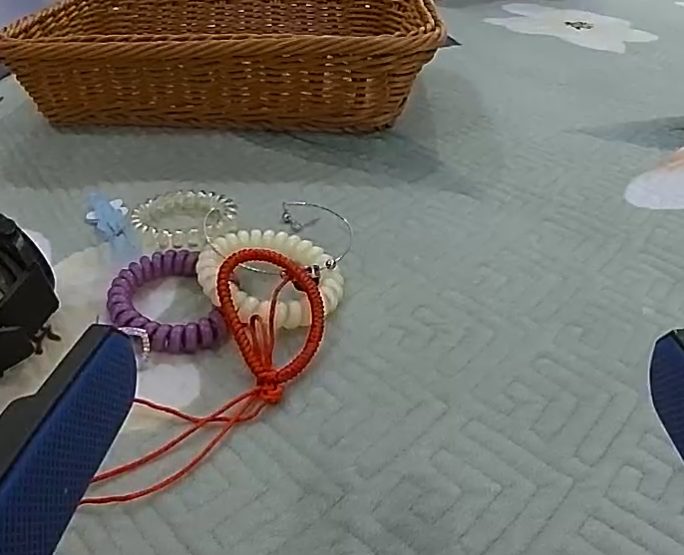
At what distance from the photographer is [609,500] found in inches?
6.19

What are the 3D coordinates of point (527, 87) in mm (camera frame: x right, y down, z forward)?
(138, -139, 424)

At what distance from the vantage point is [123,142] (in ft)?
1.14

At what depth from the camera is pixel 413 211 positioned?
0.29m

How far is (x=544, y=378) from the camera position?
7.76 inches

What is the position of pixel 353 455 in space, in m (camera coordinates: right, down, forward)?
(0.003, 0.053, 0.177)

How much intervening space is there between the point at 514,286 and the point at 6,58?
307mm

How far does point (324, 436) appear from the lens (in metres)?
0.18

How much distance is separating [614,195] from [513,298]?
109 millimetres

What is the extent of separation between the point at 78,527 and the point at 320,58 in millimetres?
253

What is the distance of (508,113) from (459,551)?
1.002 ft

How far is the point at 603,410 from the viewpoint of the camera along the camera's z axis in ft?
0.60

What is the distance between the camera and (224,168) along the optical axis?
0.32 metres

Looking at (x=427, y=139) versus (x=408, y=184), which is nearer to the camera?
(x=408, y=184)

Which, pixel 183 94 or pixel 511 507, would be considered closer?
pixel 511 507

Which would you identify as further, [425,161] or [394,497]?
[425,161]

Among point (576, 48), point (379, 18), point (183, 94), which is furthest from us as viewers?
point (576, 48)

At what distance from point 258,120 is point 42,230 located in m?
0.15

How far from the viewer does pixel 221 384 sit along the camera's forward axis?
0.20 meters

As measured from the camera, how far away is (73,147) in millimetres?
343

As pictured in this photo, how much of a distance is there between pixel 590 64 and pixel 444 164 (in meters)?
0.25

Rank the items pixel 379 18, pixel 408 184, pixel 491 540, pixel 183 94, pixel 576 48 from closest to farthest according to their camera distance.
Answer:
pixel 491 540, pixel 408 184, pixel 183 94, pixel 379 18, pixel 576 48

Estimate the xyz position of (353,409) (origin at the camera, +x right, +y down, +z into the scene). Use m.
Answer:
(0.003, 0.042, 0.191)
